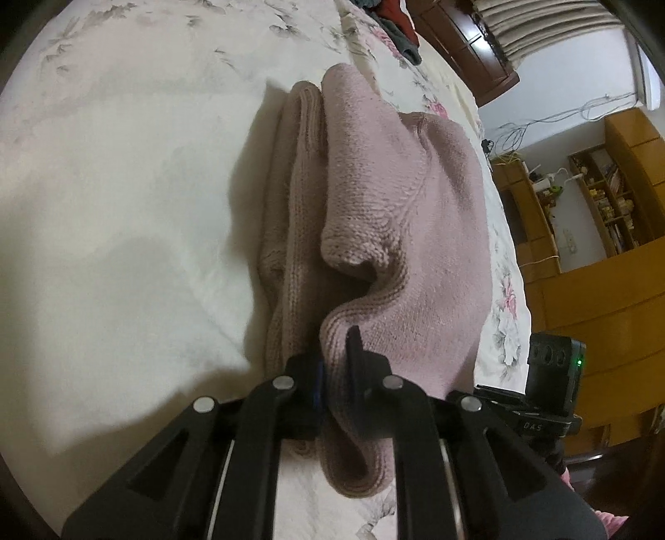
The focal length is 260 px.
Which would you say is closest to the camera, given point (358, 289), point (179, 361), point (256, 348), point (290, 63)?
point (179, 361)

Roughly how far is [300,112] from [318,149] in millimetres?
42

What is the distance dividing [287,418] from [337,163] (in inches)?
4.27

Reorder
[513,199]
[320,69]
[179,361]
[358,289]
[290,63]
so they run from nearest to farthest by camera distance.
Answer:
1. [179,361]
2. [358,289]
3. [290,63]
4. [320,69]
5. [513,199]

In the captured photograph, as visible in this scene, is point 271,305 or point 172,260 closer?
point 172,260

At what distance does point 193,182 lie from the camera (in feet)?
0.32

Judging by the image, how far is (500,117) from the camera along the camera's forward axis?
146.3 cm

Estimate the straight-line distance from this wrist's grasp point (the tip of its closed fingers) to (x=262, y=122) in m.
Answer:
0.14

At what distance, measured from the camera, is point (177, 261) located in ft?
0.28

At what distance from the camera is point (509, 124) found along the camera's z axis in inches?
59.65

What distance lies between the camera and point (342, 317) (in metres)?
0.10

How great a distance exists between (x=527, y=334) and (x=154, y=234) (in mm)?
860

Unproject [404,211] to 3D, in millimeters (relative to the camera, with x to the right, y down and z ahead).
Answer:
(35, -31, 120)

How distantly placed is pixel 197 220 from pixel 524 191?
7.856ft

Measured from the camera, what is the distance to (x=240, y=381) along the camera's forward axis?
0.09 metres

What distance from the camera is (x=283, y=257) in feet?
0.38

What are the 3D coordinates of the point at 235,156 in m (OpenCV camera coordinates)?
(-0.052, -0.062, 0.118)

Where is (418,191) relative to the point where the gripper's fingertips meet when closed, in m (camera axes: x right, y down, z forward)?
(0.049, -0.082, 0.005)

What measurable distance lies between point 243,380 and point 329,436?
4.2 cm

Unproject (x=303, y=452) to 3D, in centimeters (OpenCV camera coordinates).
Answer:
(-1.4, 7.8, 9.2)

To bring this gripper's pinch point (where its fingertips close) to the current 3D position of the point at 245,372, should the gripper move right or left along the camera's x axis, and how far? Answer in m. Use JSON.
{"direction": "left", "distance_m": 0.035}

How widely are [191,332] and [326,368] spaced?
52 millimetres

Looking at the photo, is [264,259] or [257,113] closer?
[264,259]

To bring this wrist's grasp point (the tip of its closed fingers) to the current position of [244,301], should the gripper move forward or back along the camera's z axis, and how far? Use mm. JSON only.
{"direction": "back", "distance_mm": 27}

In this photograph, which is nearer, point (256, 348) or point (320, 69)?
point (256, 348)

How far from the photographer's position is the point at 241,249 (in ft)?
0.36

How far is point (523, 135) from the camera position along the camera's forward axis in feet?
5.08
